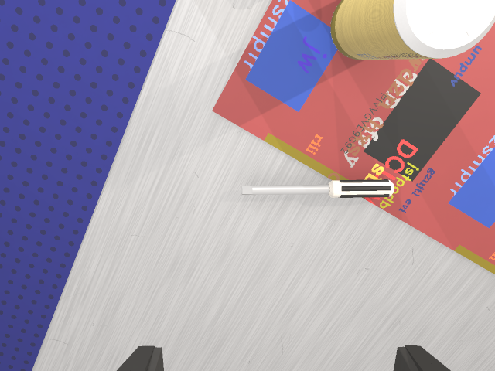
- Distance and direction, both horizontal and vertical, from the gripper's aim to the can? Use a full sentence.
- Relative to where the gripper currently aims, the can lies 7.1cm to the right and 9.5cm up.
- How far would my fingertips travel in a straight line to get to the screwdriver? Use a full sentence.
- The gap from the gripper tips to the screwdriver is around 24.4cm.
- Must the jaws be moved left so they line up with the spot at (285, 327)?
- No
